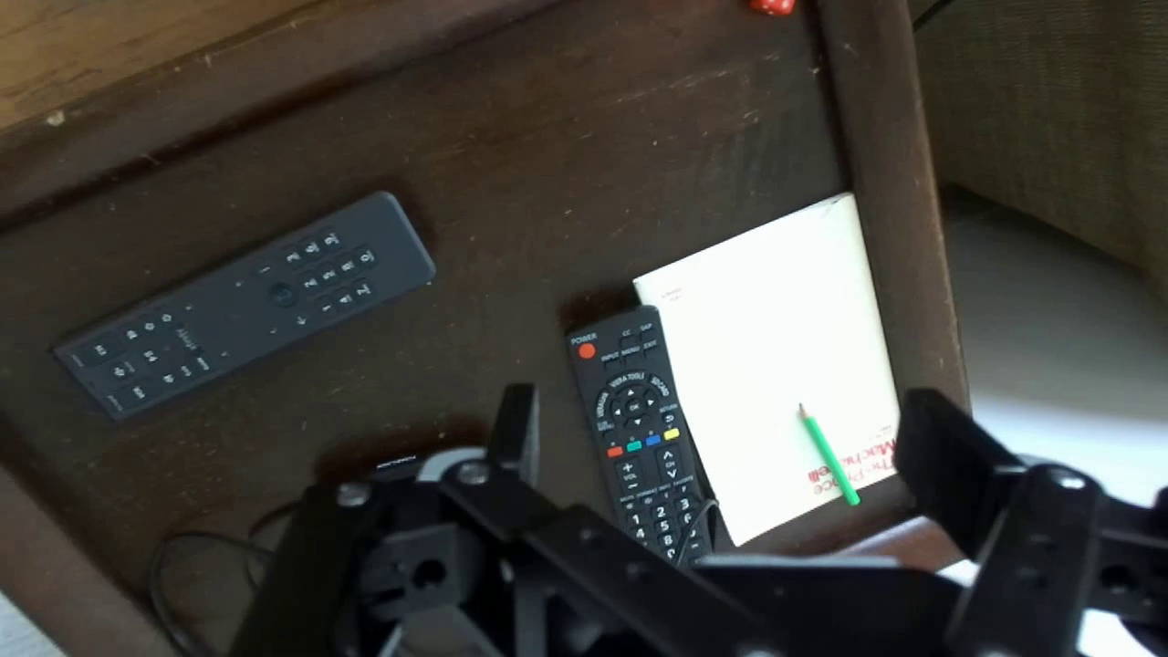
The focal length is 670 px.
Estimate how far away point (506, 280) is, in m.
0.351
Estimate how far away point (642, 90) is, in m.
0.327
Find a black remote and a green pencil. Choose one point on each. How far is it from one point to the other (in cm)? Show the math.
Black remote: pixel (635, 411), depth ≈ 36.9 cm
Green pencil: pixel (829, 455), depth ≈ 40.7 cm
Gap in the image plane ≈ 12.4 cm
Depth gap = 40.7 − 36.9 = 3.8 cm
Distance = √(gap in the image plane² + depth gap²) = √(12.4² + 3.8²) = 13.0 cm
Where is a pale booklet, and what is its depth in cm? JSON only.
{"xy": [756, 347], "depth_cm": 38.5}
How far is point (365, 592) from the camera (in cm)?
9.1
